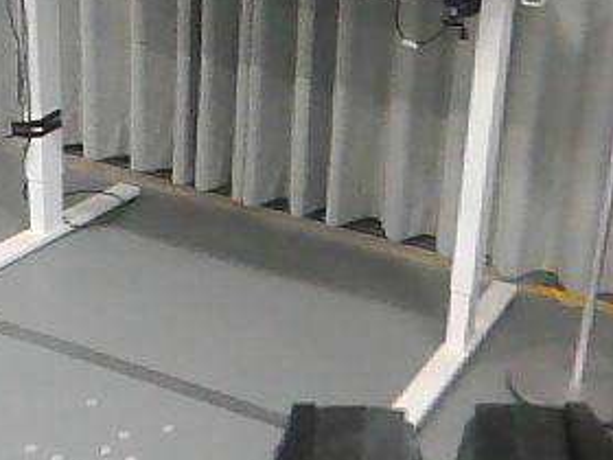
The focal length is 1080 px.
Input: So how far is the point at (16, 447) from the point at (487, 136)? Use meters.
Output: around 0.977 meters
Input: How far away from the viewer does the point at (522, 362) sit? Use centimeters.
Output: around 218.7 centimeters
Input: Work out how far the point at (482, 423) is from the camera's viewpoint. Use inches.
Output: around 4.8 inches
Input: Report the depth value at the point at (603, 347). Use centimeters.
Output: around 224.3 centimeters
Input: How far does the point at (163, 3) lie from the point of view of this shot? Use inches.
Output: around 108.4 inches
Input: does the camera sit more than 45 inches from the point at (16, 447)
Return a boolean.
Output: true
